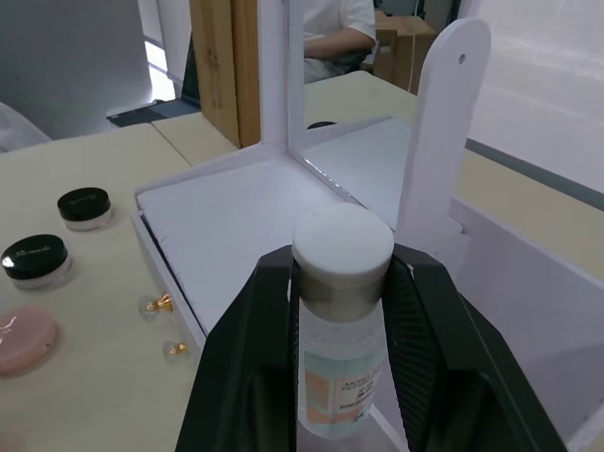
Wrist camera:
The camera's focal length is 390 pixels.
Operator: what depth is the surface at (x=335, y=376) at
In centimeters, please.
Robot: 10.7 cm
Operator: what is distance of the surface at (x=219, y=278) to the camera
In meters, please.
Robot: 0.222 m
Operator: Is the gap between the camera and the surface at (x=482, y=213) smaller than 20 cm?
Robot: nope
